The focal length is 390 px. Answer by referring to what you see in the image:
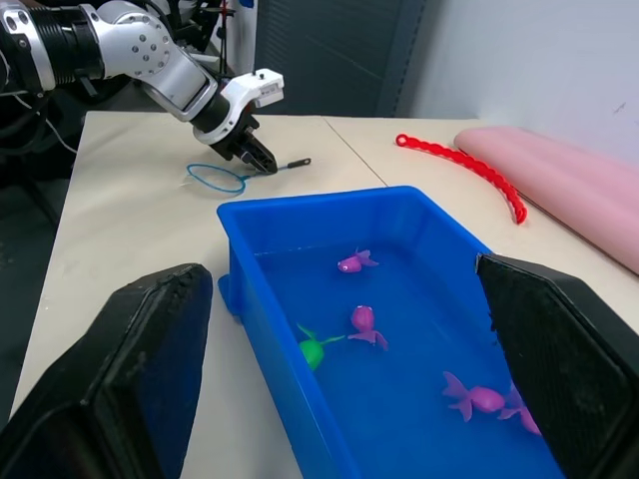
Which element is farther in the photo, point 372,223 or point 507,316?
point 372,223

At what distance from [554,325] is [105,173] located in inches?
19.35

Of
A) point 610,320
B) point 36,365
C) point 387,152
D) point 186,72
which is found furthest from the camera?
point 387,152

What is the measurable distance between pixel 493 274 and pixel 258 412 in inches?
8.33

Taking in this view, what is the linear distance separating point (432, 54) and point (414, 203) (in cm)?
67.6

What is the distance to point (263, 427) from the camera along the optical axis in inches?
9.77

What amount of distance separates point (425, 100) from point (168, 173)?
0.686 m

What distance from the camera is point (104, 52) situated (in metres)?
0.335

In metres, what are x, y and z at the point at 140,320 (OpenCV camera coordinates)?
(-0.030, 0.014, 0.064)

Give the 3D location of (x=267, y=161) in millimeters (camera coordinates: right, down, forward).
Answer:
(-66, -94, 488)

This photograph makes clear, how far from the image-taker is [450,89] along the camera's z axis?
0.886 m

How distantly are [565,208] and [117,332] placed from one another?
620mm

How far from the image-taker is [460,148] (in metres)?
0.705

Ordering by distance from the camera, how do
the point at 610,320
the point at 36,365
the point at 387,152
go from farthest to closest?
the point at 387,152 > the point at 36,365 > the point at 610,320

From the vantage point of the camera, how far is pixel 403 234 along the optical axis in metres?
0.400

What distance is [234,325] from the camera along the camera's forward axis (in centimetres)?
29.9

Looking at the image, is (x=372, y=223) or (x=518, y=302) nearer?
(x=518, y=302)

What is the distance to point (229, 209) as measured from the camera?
30.3cm

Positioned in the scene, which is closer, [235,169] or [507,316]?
[507,316]

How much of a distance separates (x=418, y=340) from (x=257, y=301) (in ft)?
0.482

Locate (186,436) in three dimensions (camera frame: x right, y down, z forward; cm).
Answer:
(-2.6, 3.9, 7.5)

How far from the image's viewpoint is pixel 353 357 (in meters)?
0.291

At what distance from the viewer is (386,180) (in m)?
0.566
